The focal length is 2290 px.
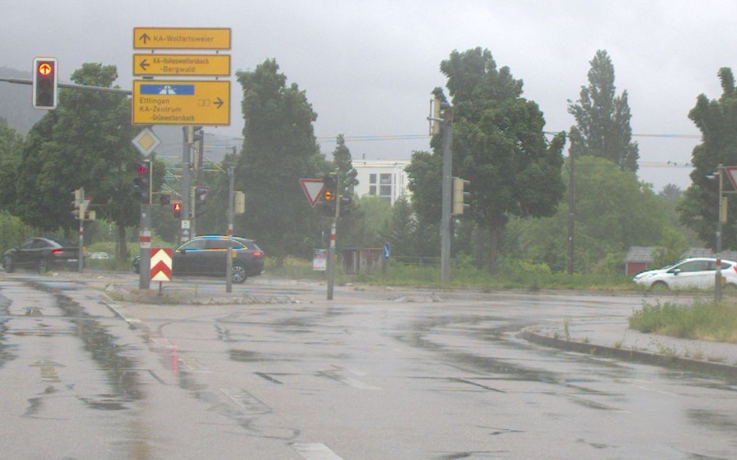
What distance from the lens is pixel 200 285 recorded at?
174ft

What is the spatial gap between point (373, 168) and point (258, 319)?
4993mm

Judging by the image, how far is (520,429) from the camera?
1857cm

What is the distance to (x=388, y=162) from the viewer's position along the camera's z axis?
60160 mm

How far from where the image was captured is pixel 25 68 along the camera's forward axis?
196 ft

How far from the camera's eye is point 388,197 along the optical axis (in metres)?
60.2

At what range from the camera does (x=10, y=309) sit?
59563 millimetres

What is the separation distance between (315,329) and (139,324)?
15.2ft

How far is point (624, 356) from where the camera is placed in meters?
33.8

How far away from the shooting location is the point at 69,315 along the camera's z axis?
59784 mm

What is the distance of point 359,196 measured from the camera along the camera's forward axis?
2366 inches

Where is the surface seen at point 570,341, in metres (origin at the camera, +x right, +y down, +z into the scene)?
(3.34, 1.84, 37.97)

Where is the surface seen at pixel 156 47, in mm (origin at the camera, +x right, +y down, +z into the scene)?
(-5556, -4760, 60124)

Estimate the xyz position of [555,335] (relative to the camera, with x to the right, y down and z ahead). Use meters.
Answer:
(3.25, 1.82, 39.89)
